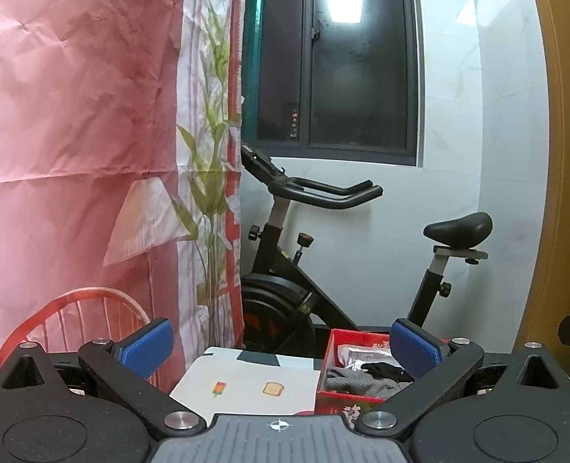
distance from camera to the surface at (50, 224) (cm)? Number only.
31.2
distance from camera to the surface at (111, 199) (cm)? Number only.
42.7
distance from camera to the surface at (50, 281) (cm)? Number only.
31.4
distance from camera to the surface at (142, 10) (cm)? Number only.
41.8
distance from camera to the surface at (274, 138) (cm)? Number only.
154.9
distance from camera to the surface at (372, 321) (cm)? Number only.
141.3
